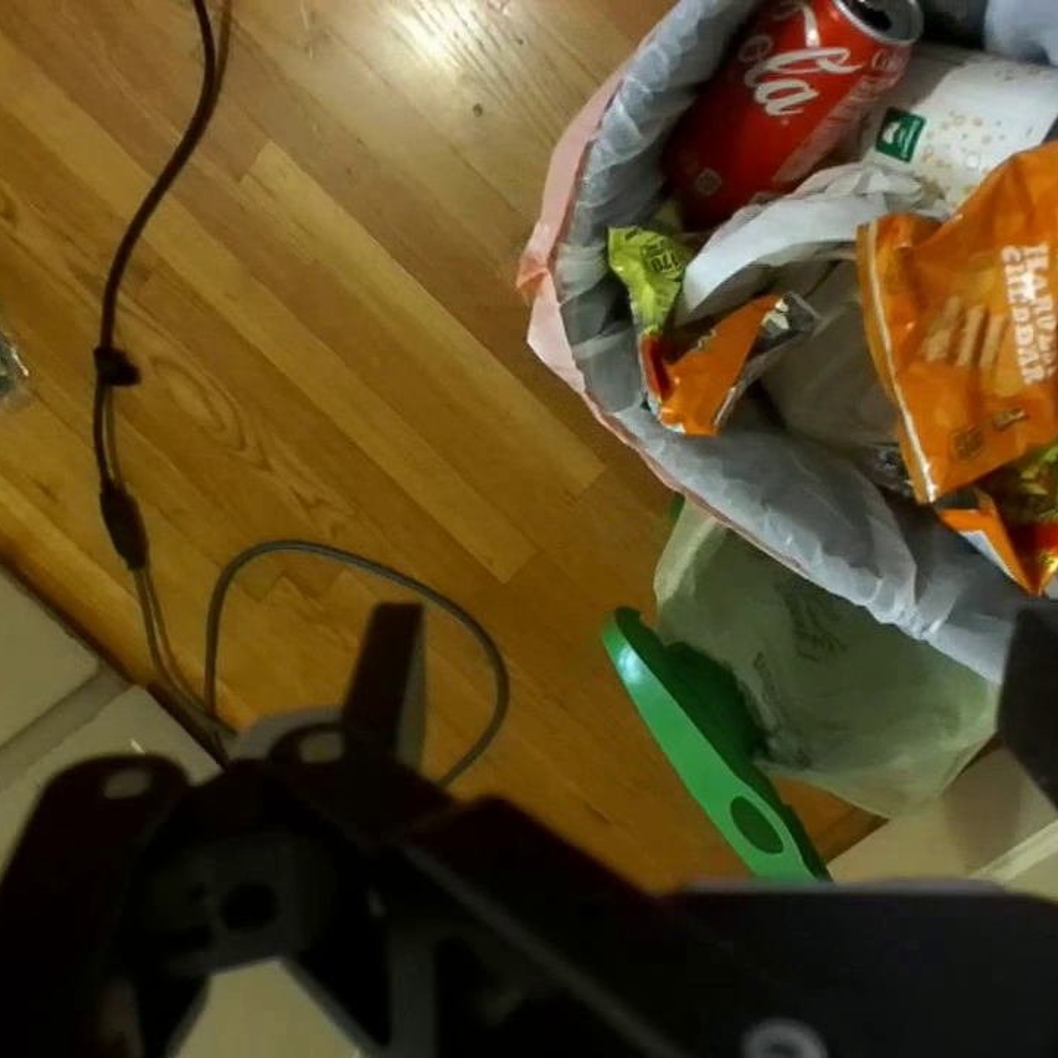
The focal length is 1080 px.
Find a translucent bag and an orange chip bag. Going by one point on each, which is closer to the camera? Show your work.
Translucent bag: pixel (822, 663), depth ≈ 81.5 cm
Orange chip bag: pixel (1055, 288), depth ≈ 42.0 cm
Depths: 42.0 < 81.5
Answer: orange chip bag
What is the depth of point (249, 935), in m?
0.115
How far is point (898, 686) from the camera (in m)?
0.794
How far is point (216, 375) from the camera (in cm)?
111.8
